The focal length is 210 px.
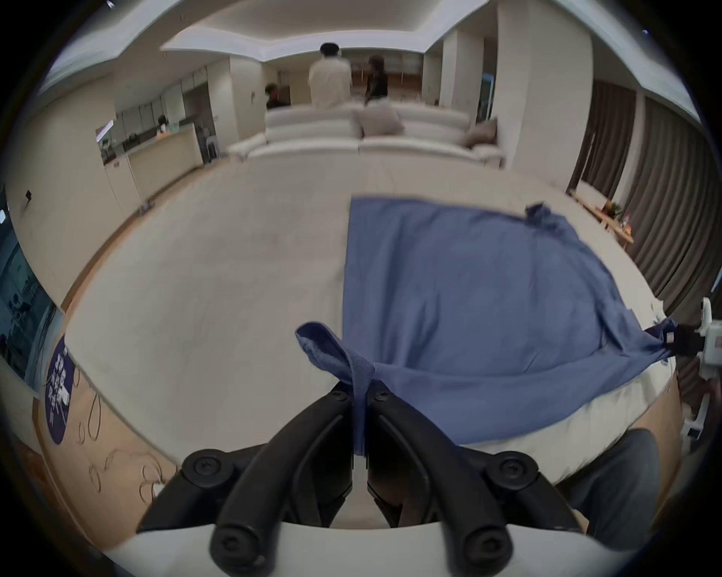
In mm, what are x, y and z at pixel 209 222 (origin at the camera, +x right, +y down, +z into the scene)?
(-360, -158, 408)

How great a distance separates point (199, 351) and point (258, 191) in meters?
0.470

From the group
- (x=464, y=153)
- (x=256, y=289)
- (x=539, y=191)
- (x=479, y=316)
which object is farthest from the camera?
(x=464, y=153)

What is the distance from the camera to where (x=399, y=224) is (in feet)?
1.164

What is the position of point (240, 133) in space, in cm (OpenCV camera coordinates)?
(-259.6, -337.0, 331.6)

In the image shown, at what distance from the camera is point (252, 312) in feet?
0.801

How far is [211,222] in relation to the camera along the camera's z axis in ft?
1.347

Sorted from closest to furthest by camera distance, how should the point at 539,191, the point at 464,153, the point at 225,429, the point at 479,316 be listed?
the point at 225,429 < the point at 479,316 < the point at 539,191 < the point at 464,153

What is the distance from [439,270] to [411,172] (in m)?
0.475

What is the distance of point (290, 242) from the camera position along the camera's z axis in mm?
339

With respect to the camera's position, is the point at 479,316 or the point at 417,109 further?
the point at 417,109

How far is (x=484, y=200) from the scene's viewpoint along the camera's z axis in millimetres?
493

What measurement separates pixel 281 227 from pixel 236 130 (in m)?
4.948

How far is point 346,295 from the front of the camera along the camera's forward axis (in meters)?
0.258

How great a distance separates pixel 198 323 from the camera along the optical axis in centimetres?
22.9

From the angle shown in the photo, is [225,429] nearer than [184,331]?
Yes

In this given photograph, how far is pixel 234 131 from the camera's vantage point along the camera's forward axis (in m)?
3.170

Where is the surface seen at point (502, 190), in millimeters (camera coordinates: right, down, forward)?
(488, -343, 580)

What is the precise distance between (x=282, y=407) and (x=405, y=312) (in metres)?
0.165

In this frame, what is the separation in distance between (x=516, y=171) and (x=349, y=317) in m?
2.110

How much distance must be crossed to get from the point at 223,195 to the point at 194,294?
0.429 m

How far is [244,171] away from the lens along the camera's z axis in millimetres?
708
